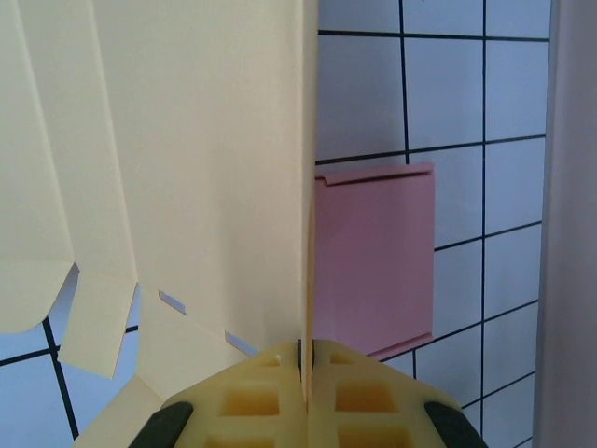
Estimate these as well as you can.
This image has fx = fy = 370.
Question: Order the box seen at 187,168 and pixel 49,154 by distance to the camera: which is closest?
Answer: the box seen at 187,168

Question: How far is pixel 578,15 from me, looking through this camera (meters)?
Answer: 0.393 m

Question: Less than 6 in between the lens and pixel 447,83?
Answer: no

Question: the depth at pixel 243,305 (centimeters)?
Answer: 11.8 cm

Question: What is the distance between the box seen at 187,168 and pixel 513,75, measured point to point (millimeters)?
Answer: 389 mm

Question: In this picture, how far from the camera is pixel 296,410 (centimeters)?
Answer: 6.1 cm

